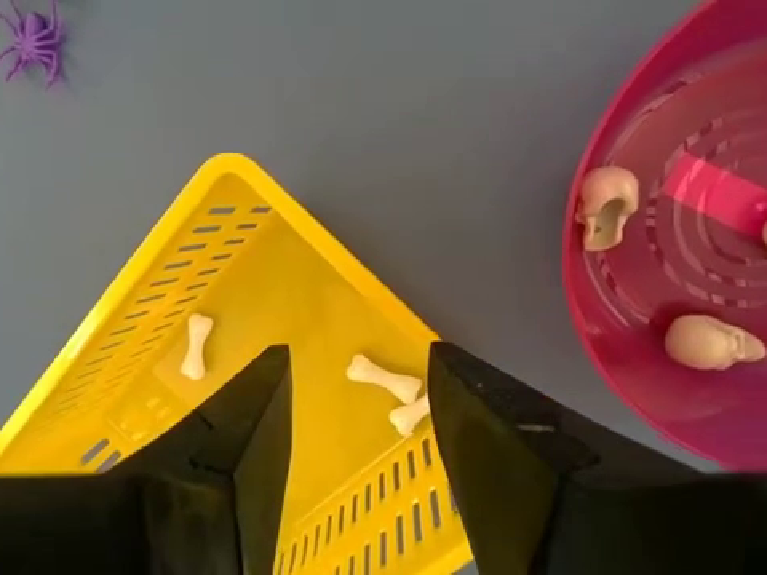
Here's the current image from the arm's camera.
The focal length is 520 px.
Query: Sideways direction to move the gripper away from the yellow tray near (237, 261)?
a) left
b) right
Result: b
Query: With respect to the pink bowl near (710, 126), is the small white bone-shaped trinket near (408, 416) on the right or the left as seen in the photo?
a) left
b) right
Result: a
Query: Picture-wise, does getting the small white bone-shaped trinket to the yellow tray near (237, 261) require moving it down or up?
a) up
b) down
Result: a
Query: In the wrist camera image, does the white bone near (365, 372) need to be moved right or left to be at the yellow tray near (237, 261)?
a) left
b) right
Result: a
Query: Assuming the pink bowl near (710, 126) stays put, should the yellow tray near (237, 261) be carried down or up in the picture to reach it?
a) up
b) down
Result: a
